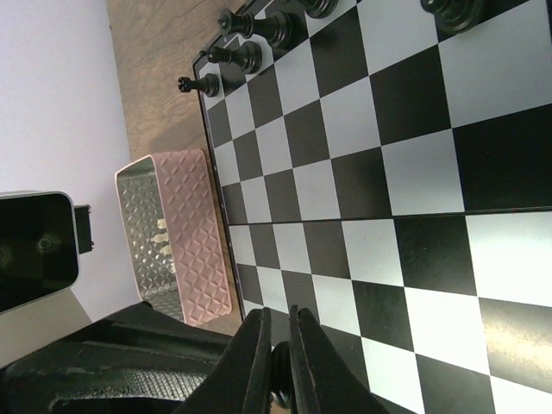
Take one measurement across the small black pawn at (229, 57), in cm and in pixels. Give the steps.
True size ≈ 3.2 cm
Edge pixels: (208, 57), (261, 57)
Apparent size = 261 − 208 = 53 px
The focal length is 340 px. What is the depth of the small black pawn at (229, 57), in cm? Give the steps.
Distance = focal length × true size ÷ apparent size = 340 × 3.2 ÷ 53 = 20.5 cm
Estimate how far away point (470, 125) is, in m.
0.119
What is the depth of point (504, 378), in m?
0.125
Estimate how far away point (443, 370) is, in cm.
14.4
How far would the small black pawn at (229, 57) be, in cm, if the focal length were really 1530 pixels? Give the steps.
Distance = focal length × true size ÷ apparent size = 1530 × 3.2 ÷ 53 = 92.4 cm
